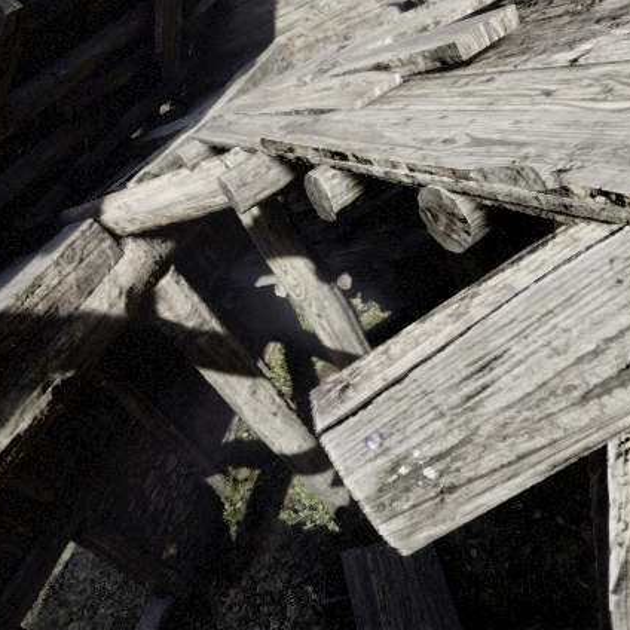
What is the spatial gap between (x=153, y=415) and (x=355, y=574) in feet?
12.7

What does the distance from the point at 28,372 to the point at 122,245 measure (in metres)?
1.46

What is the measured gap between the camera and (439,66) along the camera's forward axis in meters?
2.26

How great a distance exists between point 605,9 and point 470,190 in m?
1.46

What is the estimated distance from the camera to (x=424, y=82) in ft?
7.56

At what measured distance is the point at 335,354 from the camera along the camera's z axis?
26.3 feet

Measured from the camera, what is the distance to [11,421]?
11.1ft

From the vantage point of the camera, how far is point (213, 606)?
27.6ft

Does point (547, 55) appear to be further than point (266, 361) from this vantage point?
No

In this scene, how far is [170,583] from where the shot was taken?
303 inches

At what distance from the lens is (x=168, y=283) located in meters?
4.85

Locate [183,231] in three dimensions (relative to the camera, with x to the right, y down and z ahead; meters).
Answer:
(-1.37, -0.88, 5.10)

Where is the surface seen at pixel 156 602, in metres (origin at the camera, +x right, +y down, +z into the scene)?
(-2.53, 4.63, 7.75)

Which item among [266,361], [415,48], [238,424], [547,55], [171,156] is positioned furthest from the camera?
[266,361]

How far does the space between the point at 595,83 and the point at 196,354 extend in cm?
455

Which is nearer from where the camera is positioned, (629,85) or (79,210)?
(629,85)

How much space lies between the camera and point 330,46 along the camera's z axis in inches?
279

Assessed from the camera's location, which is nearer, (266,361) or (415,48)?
(415,48)

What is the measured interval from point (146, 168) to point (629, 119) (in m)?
4.52

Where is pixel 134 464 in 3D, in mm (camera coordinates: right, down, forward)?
(-2729, 2284, 7384)

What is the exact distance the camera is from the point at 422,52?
7.51ft

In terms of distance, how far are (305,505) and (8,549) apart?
13.4 feet

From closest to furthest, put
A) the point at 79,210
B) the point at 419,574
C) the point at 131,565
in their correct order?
the point at 79,210, the point at 419,574, the point at 131,565
